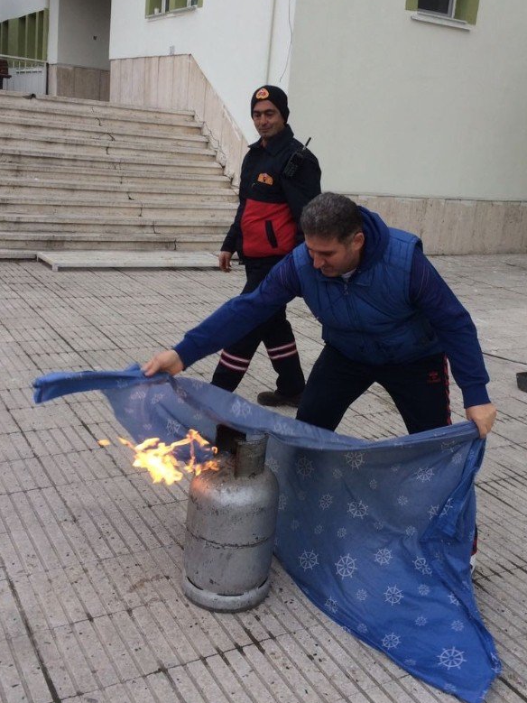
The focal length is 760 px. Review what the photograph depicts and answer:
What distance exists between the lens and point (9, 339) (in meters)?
6.06

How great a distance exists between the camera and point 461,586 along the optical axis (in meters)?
2.91

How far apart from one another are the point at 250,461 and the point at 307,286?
2.35 ft

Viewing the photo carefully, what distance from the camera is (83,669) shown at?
8.75 feet

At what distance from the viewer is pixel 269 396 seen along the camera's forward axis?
17.1 feet

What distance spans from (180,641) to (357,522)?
2.68 feet

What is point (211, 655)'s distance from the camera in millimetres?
2786

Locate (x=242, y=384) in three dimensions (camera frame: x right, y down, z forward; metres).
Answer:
(-0.16, 0.24, 5.62)

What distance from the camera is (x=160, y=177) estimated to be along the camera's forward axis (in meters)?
11.6

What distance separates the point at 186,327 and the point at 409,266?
13.9 feet

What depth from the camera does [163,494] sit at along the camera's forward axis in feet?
12.8

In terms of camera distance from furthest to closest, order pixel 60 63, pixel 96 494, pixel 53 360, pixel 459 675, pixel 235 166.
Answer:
pixel 60 63 > pixel 235 166 > pixel 53 360 > pixel 96 494 > pixel 459 675

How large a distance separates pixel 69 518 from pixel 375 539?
4.75 feet

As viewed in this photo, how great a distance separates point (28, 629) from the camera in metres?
2.83

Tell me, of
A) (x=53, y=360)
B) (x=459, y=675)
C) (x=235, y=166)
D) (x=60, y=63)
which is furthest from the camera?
(x=60, y=63)

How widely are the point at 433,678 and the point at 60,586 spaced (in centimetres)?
147

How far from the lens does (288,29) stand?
407 inches

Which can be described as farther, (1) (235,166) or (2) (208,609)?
(1) (235,166)

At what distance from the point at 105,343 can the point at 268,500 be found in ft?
11.7

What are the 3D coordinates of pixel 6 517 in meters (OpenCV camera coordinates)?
(-1.17, 0.76, 3.55)

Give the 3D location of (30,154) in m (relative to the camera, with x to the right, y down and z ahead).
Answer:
(-3.34, -2.82, 10.83)

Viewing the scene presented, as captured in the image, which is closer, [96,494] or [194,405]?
[194,405]

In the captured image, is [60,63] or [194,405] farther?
[60,63]
